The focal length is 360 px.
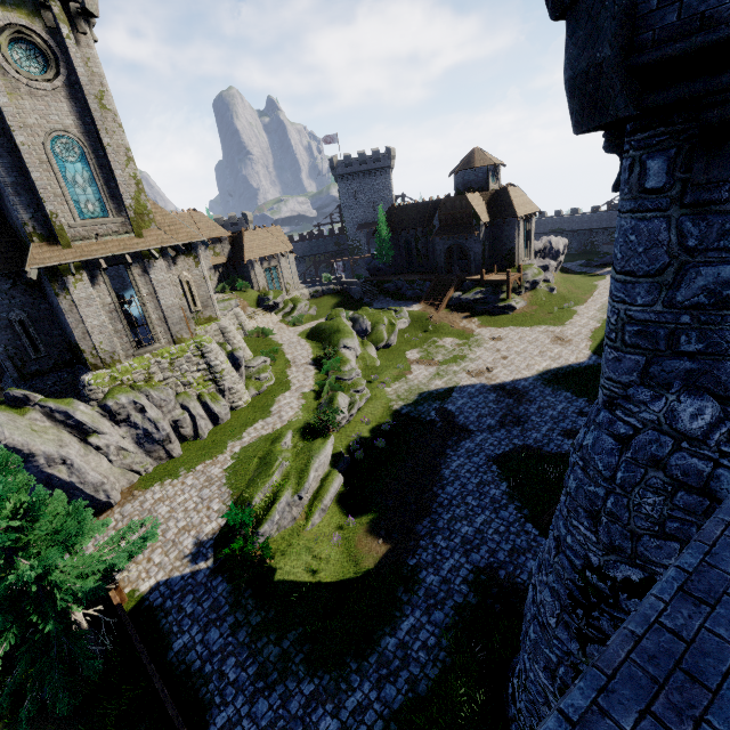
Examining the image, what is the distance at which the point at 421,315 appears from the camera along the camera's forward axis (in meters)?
41.1

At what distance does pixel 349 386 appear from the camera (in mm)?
26125

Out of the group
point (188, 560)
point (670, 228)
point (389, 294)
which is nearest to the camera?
point (670, 228)

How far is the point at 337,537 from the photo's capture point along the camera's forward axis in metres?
16.2

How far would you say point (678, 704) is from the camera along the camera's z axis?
213 centimetres

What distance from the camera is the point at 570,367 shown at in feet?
91.2

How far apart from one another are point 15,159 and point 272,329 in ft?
78.7

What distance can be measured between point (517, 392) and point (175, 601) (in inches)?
885

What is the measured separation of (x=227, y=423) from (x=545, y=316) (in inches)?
1302

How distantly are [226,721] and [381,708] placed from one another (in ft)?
15.3

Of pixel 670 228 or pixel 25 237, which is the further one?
pixel 25 237

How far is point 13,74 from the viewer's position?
15.8m

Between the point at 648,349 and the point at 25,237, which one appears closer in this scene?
the point at 648,349

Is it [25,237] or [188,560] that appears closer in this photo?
[188,560]

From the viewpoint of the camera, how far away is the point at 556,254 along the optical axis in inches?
1866

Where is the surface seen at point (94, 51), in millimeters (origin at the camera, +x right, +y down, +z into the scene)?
(-13267, -15333, 17875)

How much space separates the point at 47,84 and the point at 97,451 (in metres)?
17.2

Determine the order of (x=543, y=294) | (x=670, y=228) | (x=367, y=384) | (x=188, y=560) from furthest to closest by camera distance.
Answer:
(x=543, y=294) > (x=367, y=384) > (x=188, y=560) > (x=670, y=228)

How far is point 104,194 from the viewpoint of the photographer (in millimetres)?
18859

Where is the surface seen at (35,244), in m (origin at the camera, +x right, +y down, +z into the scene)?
(-15.68, -5.73, 17.39)

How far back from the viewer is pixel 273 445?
19.7m

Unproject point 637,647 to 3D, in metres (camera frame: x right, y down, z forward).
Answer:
(1.80, 1.87, 2.42)

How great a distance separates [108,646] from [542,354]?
31.3m
